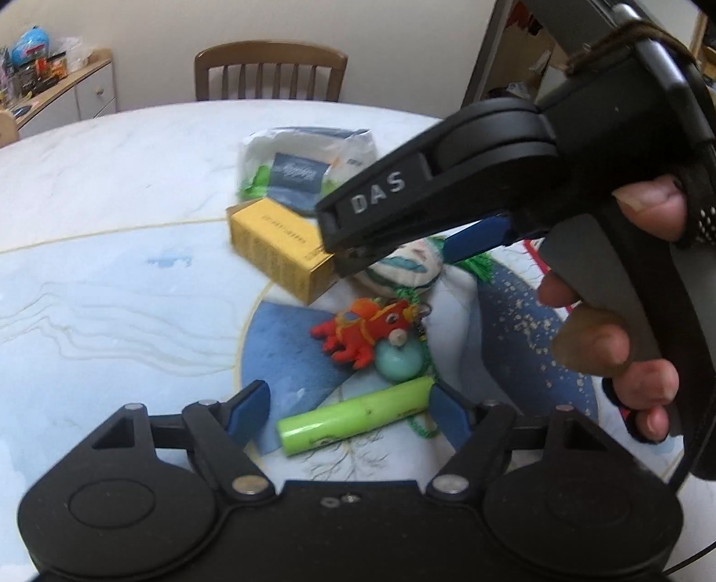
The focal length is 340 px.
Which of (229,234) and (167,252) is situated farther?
(229,234)

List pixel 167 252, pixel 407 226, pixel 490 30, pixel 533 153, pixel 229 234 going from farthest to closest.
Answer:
pixel 490 30 → pixel 229 234 → pixel 167 252 → pixel 407 226 → pixel 533 153

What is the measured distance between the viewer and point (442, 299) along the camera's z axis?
23.1 cm

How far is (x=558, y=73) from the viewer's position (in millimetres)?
1745

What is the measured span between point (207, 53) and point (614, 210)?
3.355 ft

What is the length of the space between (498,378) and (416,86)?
4.050ft

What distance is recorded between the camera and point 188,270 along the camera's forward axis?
0.204 metres

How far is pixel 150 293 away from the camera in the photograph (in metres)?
0.186

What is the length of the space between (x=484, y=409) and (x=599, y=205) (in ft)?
0.245

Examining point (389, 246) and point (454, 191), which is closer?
point (454, 191)

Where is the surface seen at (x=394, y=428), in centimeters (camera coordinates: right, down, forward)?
(1.9, 6.9, 16.2)

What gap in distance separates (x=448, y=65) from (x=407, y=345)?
128.8 cm

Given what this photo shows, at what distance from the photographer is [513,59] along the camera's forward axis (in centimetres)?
218.1

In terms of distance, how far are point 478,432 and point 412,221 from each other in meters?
0.065

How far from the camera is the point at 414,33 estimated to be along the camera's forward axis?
93.0cm

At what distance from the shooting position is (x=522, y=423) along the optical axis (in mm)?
88

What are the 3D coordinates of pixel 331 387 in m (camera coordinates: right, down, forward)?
(-0.014, 0.050, 0.171)

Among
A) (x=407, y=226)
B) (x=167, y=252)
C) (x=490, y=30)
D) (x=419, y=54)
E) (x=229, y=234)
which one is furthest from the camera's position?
(x=490, y=30)

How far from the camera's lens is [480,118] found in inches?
2.94

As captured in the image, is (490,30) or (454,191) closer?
(454,191)

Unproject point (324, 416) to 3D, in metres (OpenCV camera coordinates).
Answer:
(-0.015, 0.056, 0.145)

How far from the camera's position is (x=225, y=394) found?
0.156 m

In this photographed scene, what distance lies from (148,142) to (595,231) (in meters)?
0.421
